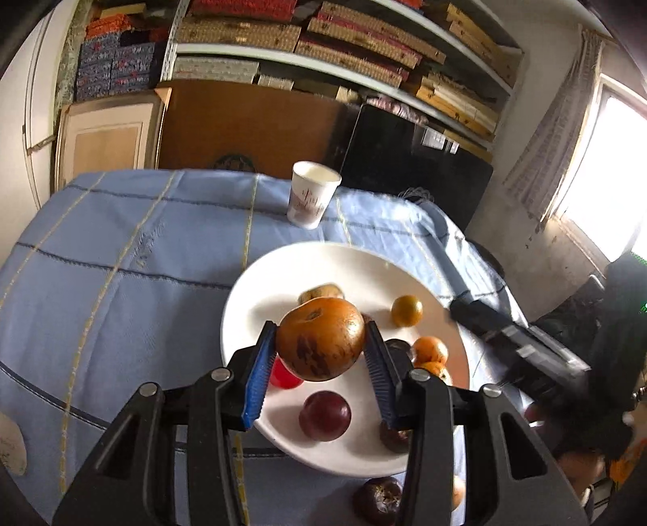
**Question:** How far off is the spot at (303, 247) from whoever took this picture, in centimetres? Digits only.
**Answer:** 28.4

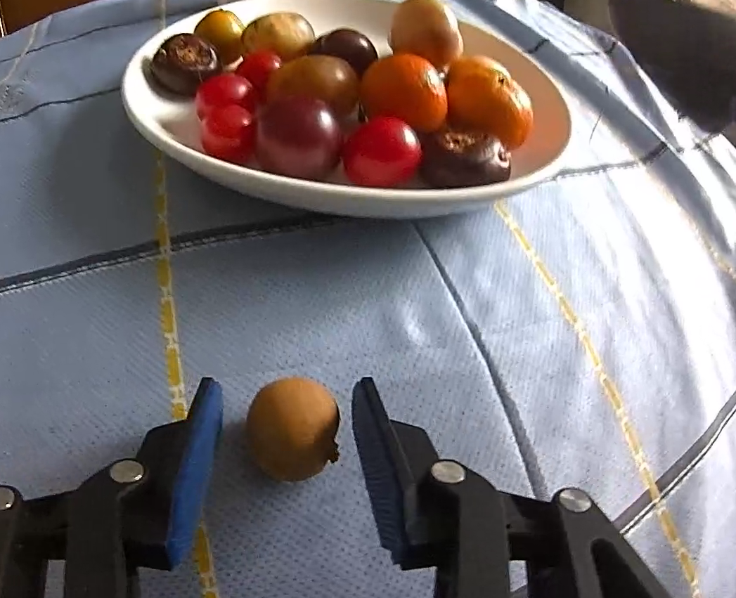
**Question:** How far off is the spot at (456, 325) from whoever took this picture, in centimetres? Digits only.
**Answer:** 16.4

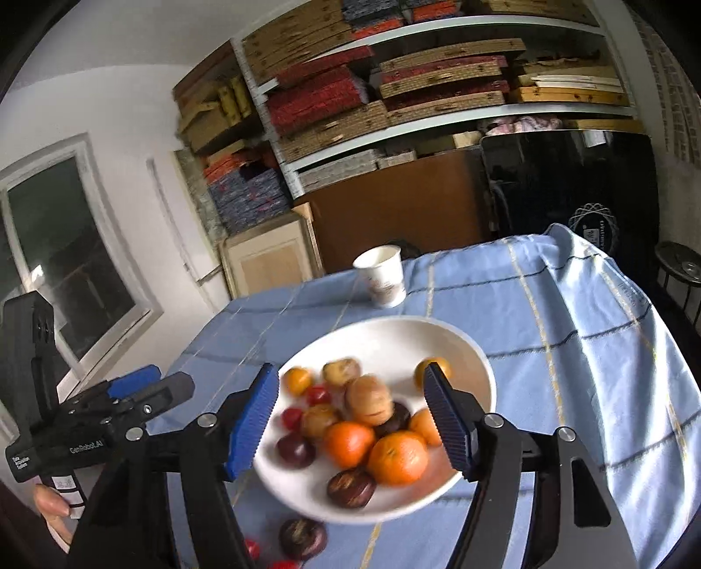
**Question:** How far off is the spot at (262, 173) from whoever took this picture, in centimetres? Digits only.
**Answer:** 136.2

